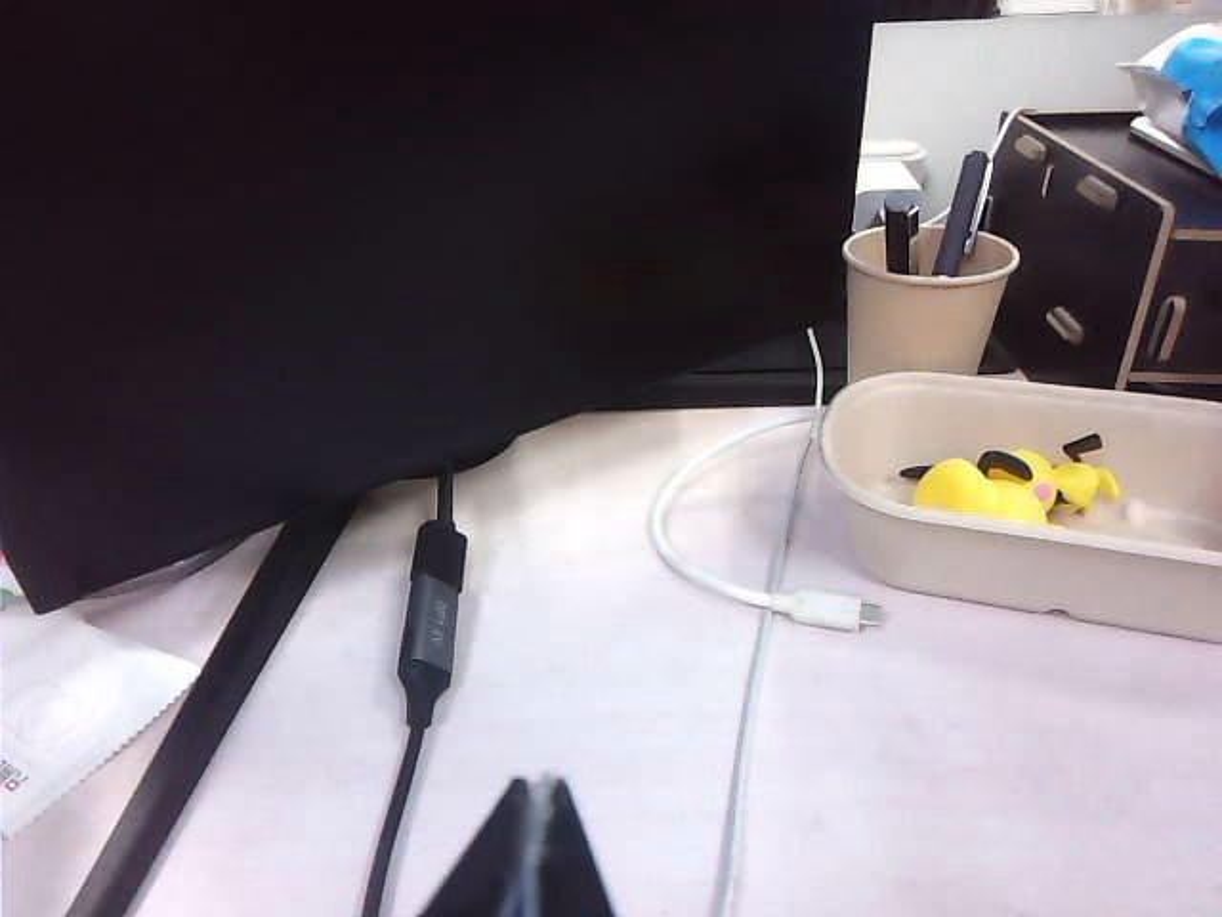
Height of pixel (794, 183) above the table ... 0.123 m
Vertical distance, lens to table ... 0.224 m
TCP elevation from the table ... 0.142 m
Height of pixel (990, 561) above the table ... 0.028 m
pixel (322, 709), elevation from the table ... 0.000 m
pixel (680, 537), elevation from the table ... 0.000 m
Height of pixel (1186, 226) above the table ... 0.111 m
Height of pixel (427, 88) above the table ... 0.180 m
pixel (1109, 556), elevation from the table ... 0.041 m
